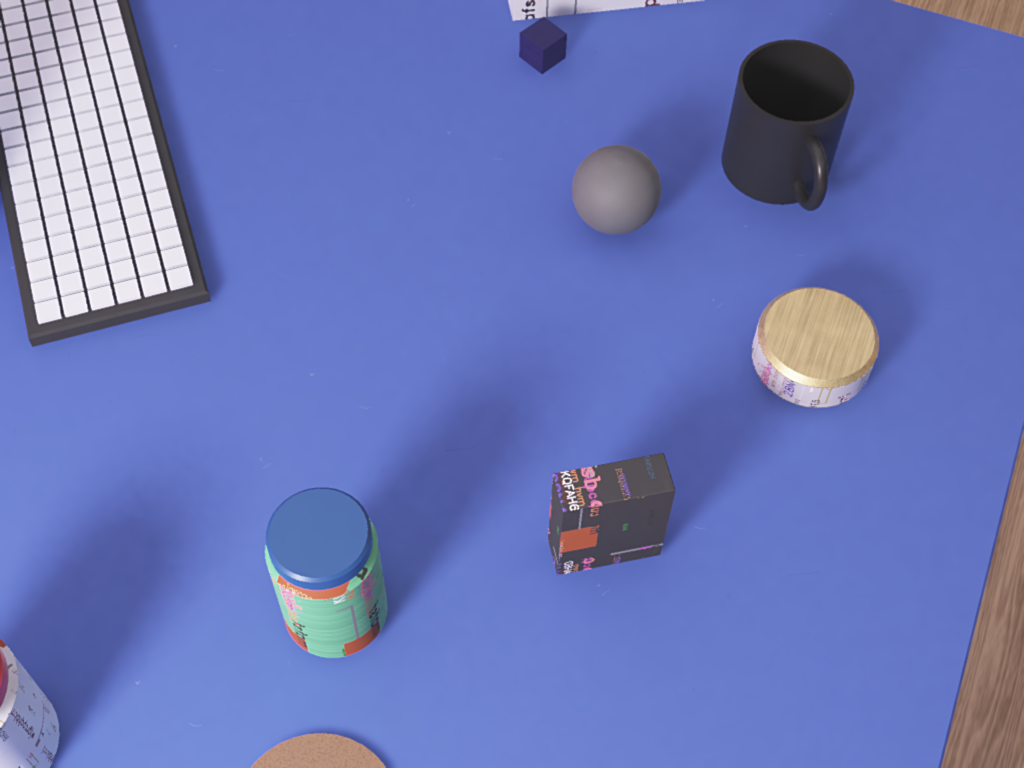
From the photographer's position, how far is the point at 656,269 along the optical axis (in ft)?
3.511

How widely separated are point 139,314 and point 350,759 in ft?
1.201

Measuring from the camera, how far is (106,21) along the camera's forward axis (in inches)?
46.42

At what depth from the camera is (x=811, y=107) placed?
1117 mm

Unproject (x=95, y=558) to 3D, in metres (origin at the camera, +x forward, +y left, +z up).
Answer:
(0.939, 0.274, -0.115)

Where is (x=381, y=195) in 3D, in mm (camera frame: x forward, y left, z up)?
(1104, 101, 146)

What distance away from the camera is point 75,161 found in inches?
43.15

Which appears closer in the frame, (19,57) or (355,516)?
(355,516)

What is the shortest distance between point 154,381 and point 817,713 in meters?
0.504

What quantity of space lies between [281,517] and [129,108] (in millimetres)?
451

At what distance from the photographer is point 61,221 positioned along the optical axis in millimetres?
1065

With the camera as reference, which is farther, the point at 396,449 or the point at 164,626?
the point at 396,449

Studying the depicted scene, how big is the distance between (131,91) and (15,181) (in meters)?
0.119

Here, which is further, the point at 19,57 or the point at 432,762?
the point at 19,57

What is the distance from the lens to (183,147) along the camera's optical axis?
1.127m

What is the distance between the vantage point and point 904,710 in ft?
2.926

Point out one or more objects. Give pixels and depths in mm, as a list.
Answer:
- can (815, 347): 993 mm
- keyboard (88, 173): 1090 mm

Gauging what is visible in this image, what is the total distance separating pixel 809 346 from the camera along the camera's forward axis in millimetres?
993
